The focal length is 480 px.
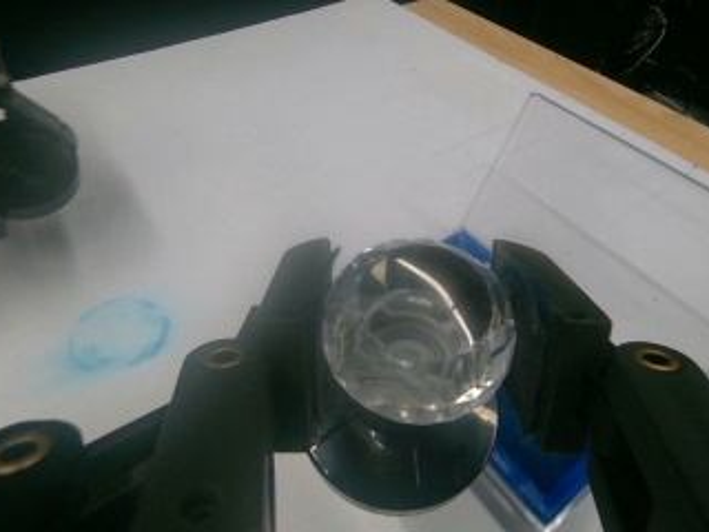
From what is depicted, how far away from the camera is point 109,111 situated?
1.262 feet

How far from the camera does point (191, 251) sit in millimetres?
287

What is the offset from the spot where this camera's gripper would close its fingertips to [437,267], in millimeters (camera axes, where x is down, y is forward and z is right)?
(-6, -25, 2)

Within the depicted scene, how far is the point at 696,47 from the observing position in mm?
1573

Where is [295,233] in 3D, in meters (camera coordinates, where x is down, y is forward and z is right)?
(-0.020, 0.297, -0.036)

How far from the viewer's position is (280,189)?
0.33m

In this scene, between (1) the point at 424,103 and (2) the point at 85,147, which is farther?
(1) the point at 424,103

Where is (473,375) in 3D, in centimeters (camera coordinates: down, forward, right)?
(1.9, 8.1, 2.0)

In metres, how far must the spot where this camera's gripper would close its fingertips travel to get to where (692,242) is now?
0.16

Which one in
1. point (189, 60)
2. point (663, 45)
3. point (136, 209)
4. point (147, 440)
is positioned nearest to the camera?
point (147, 440)

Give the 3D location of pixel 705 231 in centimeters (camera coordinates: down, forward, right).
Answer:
(-1.4, 19.4, 14.6)

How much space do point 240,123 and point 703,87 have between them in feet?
5.97

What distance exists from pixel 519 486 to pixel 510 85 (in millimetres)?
351

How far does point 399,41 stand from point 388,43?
1.2 centimetres

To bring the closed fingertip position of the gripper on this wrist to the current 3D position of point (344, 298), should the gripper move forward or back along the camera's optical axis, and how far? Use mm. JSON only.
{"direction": "back", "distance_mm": 25}

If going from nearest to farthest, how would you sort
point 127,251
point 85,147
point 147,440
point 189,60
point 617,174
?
point 147,440, point 617,174, point 127,251, point 85,147, point 189,60

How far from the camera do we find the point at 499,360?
81 mm

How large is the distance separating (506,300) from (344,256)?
0.20 m

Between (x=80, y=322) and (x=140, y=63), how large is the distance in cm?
28.5

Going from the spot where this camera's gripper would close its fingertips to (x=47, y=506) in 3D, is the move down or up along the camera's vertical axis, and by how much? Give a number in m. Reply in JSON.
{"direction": "down", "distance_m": 0.019}

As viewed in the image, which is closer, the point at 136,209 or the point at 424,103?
the point at 136,209

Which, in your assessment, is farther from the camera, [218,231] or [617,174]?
[218,231]

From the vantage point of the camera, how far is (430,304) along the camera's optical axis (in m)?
0.09

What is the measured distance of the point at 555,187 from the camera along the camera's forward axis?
238mm

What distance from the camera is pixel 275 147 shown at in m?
0.36

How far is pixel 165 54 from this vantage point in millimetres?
451

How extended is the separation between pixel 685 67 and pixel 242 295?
1957 mm
